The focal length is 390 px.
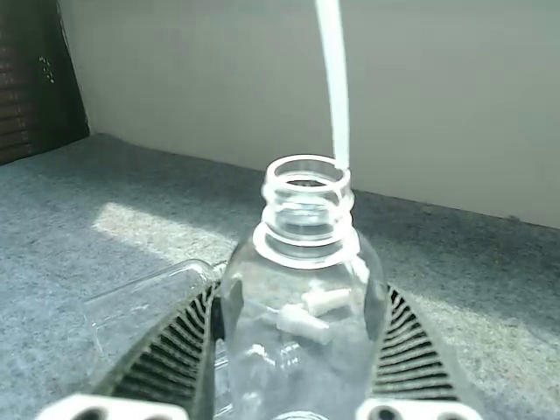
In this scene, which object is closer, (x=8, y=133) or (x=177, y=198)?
(x=177, y=198)

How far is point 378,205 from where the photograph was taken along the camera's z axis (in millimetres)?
471

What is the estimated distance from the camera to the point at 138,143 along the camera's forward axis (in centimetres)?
68.2

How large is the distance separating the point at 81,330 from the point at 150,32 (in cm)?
43.7

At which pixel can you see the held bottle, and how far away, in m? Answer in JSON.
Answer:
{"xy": [302, 350], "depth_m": 0.111}

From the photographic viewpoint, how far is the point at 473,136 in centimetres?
41.7

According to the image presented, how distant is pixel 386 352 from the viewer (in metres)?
0.10

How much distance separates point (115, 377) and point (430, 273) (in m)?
0.32

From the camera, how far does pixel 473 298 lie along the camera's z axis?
32.4cm

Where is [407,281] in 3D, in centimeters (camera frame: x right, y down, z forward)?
(10.3, 6.2, 34.6)

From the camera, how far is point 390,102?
0.44m

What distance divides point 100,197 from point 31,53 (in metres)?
0.29

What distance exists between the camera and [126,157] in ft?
2.08

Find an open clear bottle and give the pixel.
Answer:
(301, 324)

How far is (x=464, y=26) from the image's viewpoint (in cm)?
38.0

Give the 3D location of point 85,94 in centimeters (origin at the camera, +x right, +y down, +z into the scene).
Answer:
(-36.0, -20.3, 69.5)

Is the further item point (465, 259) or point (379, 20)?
point (379, 20)

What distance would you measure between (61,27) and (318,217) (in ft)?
2.35

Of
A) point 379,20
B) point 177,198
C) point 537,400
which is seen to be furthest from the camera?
point 177,198
